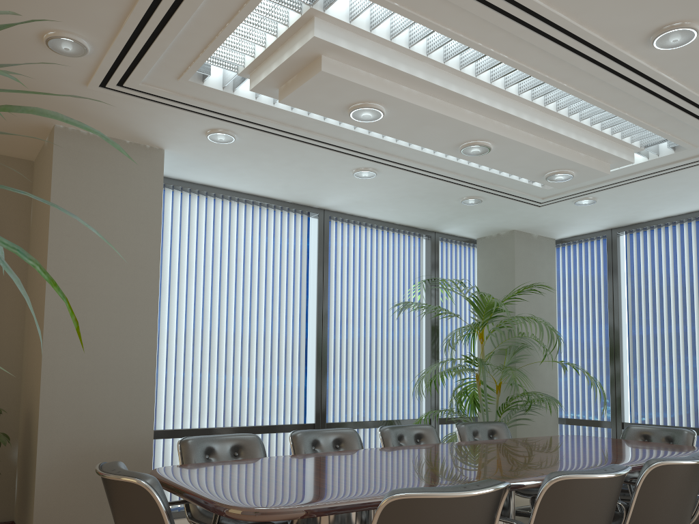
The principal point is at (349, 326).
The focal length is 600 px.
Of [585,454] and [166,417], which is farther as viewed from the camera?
[166,417]

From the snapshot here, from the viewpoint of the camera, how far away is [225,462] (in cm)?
360

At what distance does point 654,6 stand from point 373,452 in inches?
118

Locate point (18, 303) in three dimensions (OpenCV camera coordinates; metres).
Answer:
(-2.71, -0.18, 4.92)

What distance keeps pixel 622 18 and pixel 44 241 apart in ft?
12.9

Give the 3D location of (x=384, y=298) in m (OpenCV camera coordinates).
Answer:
(0.41, -0.32, 6.95)

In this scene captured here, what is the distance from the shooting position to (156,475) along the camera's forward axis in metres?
3.13

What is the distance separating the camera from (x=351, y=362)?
6.64 meters

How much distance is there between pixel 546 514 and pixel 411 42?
2.50m

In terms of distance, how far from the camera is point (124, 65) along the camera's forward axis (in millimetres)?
3444

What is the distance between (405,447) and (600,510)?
1.86 meters

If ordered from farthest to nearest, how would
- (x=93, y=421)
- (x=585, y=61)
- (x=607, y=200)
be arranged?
(x=607, y=200) → (x=93, y=421) → (x=585, y=61)

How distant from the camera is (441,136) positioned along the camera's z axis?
3970 mm

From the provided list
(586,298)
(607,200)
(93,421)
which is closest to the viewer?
(93,421)

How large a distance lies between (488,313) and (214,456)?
11.6 feet

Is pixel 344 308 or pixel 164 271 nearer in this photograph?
pixel 164 271

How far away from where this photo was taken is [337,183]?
5.54 metres

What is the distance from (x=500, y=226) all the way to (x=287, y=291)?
2.67 meters

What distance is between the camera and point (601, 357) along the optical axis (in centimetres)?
728

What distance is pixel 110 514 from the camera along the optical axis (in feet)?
14.3

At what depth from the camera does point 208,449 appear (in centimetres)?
404

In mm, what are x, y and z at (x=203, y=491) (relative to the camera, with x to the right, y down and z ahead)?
(-656, 742, 2697)
